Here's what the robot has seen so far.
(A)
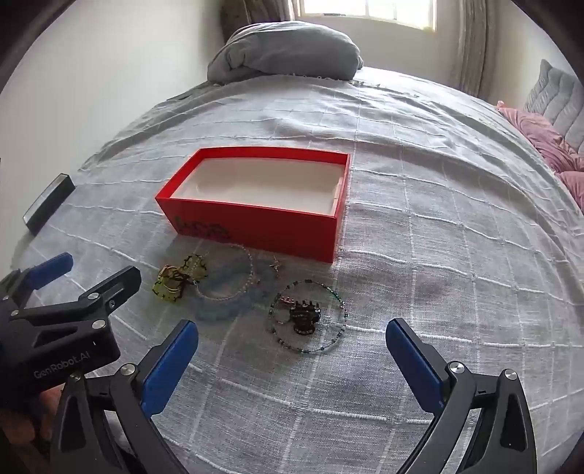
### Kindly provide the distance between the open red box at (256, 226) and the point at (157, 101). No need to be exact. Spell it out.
One hundred seventy-three centimetres

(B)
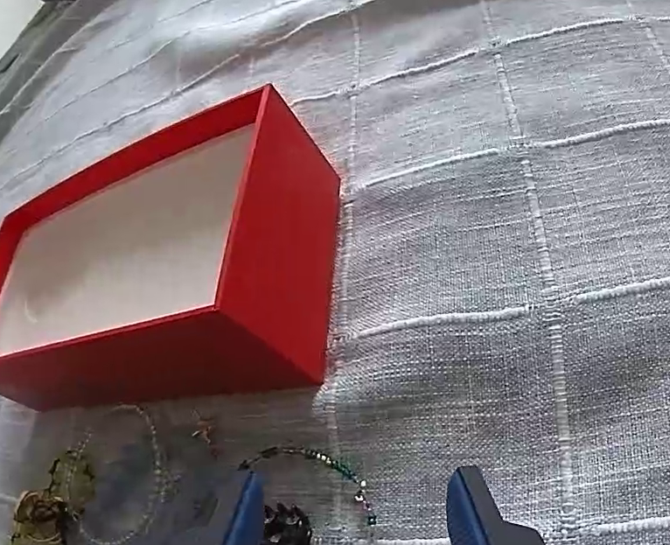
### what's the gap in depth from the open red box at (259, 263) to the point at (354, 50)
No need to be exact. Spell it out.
Twelve centimetres

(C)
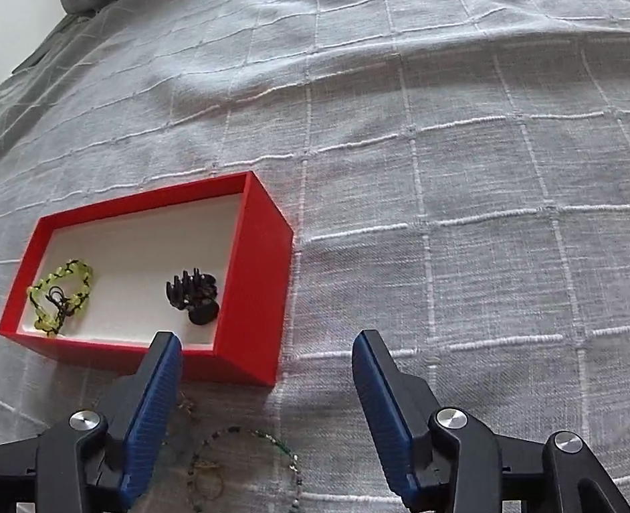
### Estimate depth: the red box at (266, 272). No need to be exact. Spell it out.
Twenty centimetres

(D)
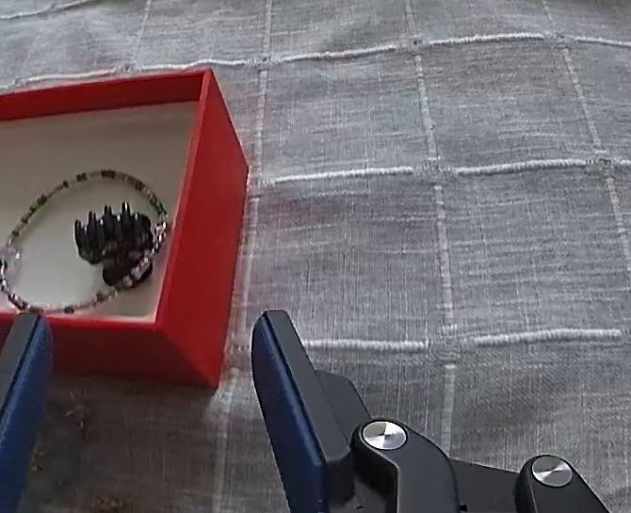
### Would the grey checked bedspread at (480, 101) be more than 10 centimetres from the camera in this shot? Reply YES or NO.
YES

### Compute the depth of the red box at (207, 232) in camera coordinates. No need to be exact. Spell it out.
Eighteen centimetres

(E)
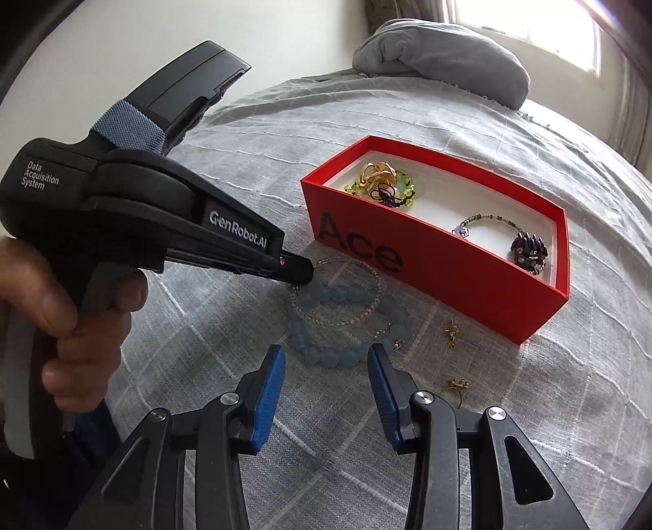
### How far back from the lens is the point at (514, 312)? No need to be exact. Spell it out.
Eleven centimetres

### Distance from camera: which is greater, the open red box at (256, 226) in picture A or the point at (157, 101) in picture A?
The point at (157, 101) in picture A

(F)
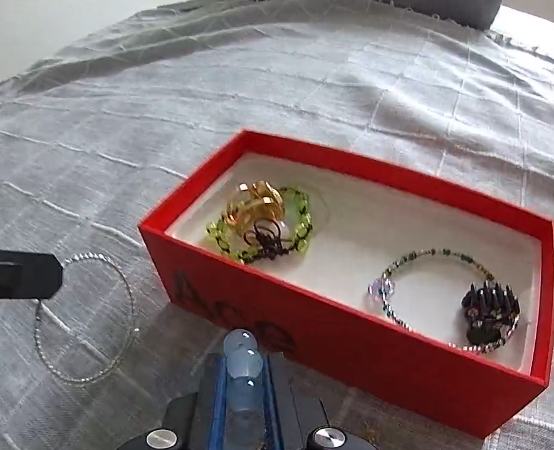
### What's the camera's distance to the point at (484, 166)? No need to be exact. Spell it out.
Twenty-eight centimetres

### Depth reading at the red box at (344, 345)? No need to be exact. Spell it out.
Fourteen centimetres

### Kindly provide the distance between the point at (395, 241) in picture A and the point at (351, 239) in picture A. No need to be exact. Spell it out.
Five centimetres

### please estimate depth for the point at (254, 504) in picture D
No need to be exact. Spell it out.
Seventeen centimetres

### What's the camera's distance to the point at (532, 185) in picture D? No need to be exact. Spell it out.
Twenty-two centimetres

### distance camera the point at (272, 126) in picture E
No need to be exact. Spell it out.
Thirty-nine centimetres

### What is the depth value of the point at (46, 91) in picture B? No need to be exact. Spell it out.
Fifty-three centimetres

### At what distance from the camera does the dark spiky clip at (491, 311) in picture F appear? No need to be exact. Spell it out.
Thirteen centimetres

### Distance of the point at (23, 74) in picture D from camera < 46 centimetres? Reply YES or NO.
YES

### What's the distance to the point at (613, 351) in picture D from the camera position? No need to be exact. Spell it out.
Eighteen centimetres

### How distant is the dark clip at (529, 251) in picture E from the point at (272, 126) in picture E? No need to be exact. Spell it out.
Forty-five centimetres

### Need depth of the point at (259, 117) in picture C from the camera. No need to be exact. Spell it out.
Thirty-one centimetres

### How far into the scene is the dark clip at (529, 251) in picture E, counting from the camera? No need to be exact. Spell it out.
Eleven centimetres

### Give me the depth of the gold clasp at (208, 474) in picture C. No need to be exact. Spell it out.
Eighteen centimetres

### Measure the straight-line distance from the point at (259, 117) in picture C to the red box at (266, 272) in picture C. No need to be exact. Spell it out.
Sixteen centimetres

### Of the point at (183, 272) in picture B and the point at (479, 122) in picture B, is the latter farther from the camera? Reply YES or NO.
YES

